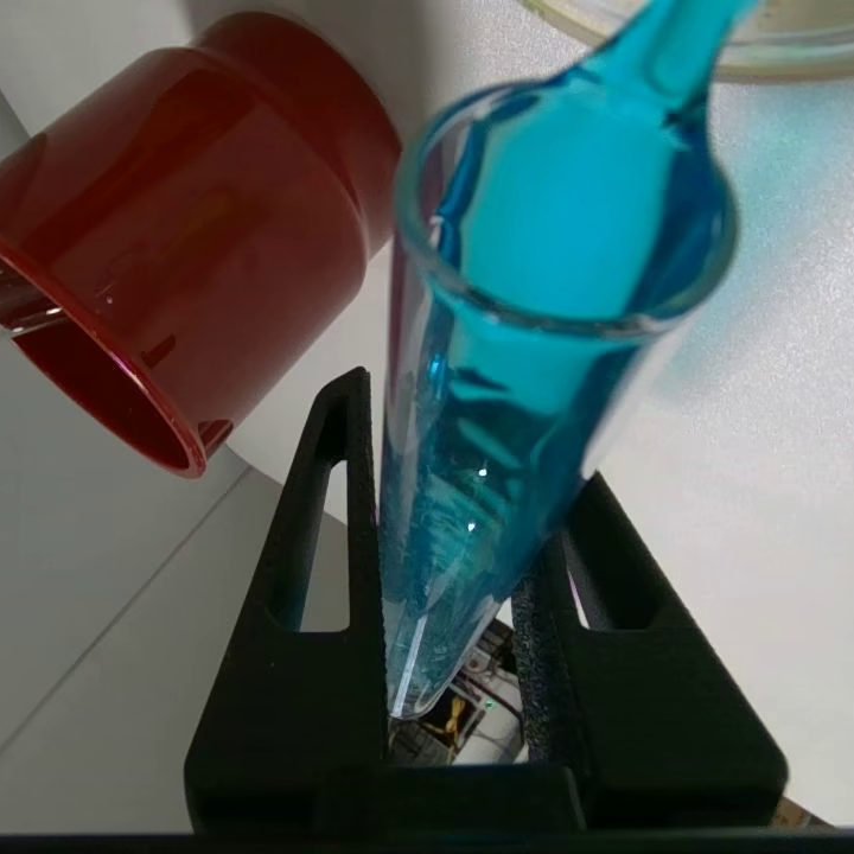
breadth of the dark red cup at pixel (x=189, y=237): 7.3 centimetres.
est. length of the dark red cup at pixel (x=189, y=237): 11.6 centimetres.
